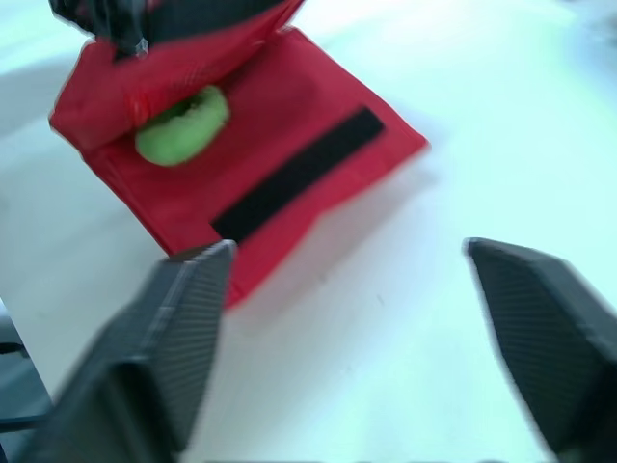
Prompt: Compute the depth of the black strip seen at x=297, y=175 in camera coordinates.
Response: 0.220m

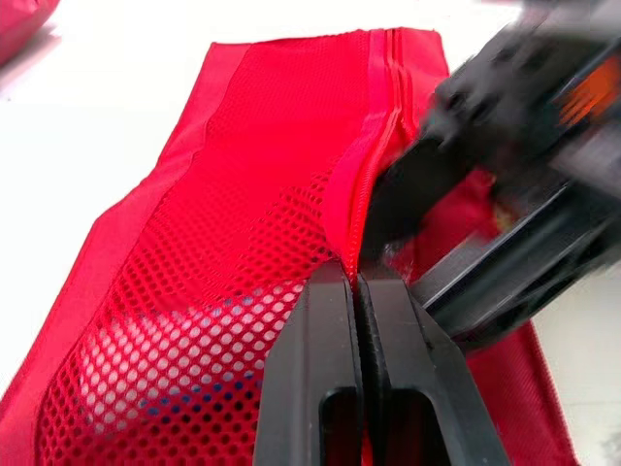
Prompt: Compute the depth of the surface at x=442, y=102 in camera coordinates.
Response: 0.117m

